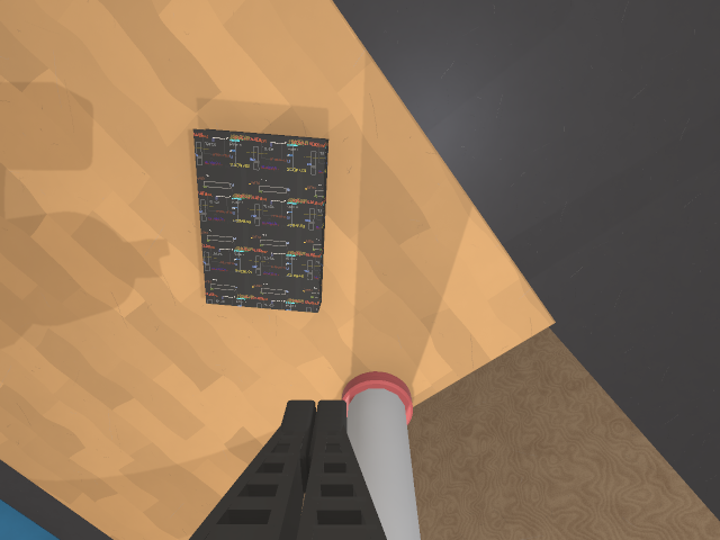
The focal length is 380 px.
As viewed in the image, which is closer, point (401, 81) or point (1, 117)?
point (1, 117)

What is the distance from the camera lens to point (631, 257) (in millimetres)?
1177

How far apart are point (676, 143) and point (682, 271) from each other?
404 mm

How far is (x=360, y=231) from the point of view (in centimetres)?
40.5

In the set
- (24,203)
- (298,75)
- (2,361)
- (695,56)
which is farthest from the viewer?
(695,56)

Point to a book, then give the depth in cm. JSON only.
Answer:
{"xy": [262, 218], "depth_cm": 37.5}

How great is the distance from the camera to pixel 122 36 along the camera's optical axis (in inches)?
13.69

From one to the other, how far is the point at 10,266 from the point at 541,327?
61.7 centimetres

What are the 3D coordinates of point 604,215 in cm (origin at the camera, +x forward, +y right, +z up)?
(113.5, 73.7, 16.4)

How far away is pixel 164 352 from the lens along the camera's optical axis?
1.535ft

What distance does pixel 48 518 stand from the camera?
66.66 inches

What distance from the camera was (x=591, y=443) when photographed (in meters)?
0.525

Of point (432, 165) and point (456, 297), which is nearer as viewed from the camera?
point (432, 165)

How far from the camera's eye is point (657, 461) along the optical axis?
18.01 inches

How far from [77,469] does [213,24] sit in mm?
614

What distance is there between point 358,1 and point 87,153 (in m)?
0.858

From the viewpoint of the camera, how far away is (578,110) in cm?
103.7

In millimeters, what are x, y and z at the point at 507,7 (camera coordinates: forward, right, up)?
(959, 377, 669)
